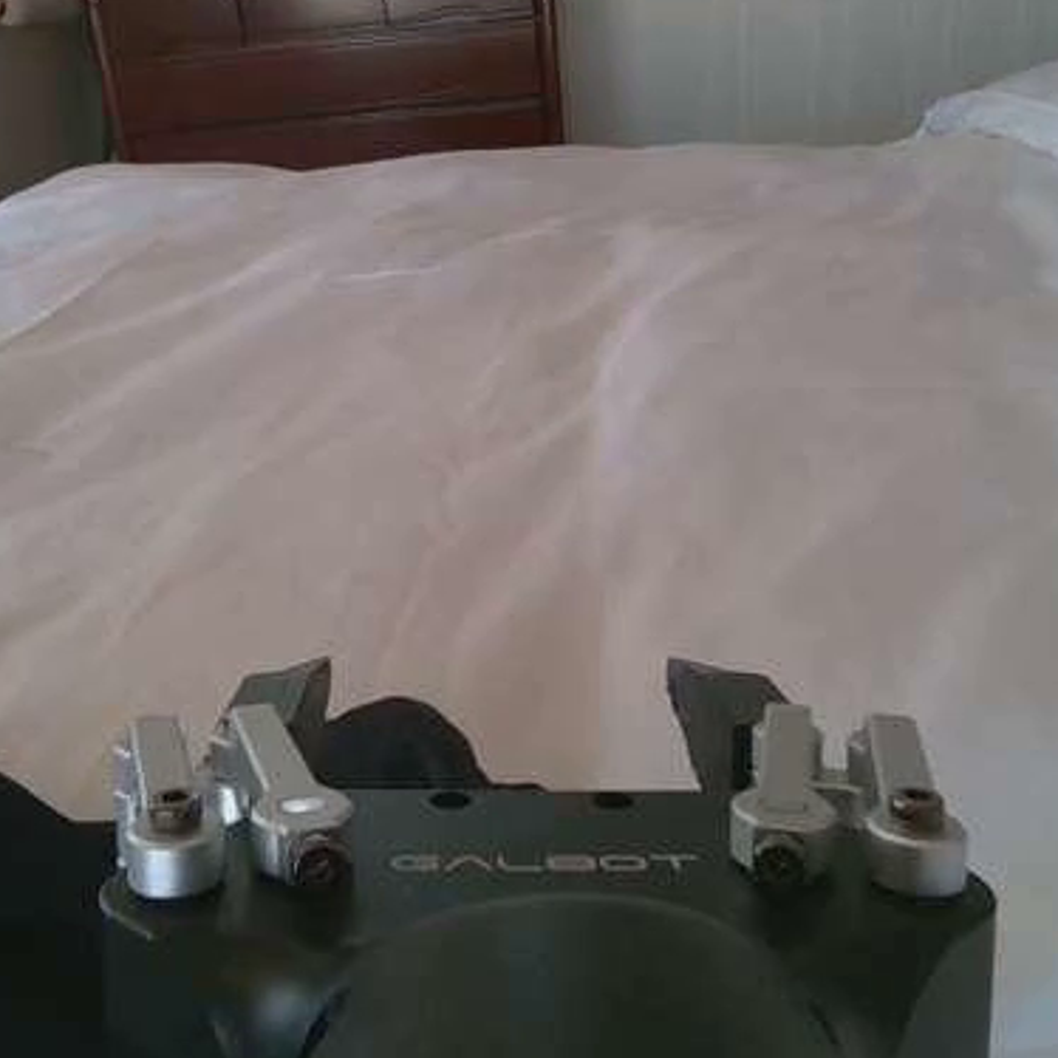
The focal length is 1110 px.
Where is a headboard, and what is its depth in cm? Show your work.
Position in the image: (371, 43)
Opposite edges: (103, 71), (556, 25)
Apparent size = sqrt((556 - 103)^2 + (71 - 25)^2) = 455 px
Physical size ≈ 112.6 cm
Distance from the camera = focal length * physical size / apparent size = 1110 * 112.6 / 455 = 274.7 cm
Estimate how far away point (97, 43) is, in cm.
274.4
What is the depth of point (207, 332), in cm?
71.3
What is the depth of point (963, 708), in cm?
32.7
